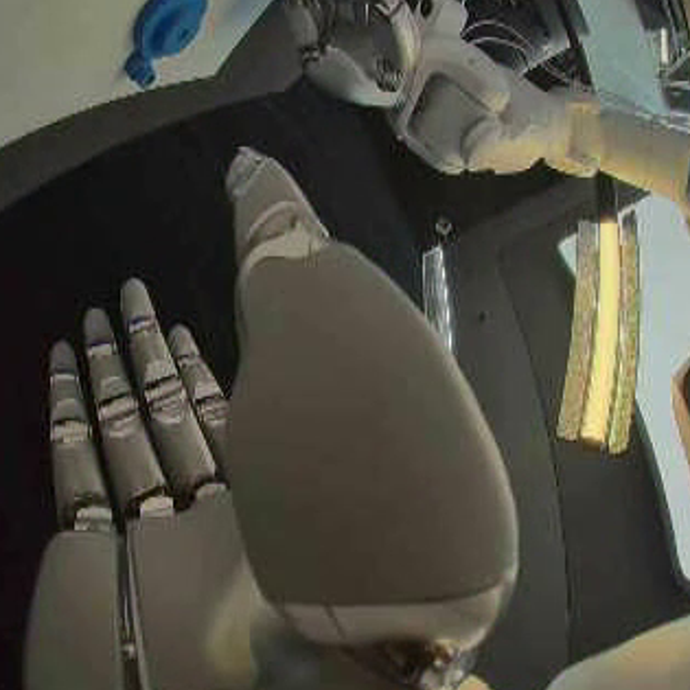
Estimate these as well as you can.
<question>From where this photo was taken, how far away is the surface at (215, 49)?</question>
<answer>233 millimetres</answer>
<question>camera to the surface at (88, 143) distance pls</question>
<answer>182 millimetres</answer>
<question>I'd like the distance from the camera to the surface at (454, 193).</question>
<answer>2852 millimetres</answer>
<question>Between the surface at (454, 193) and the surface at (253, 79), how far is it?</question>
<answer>2887 millimetres</answer>
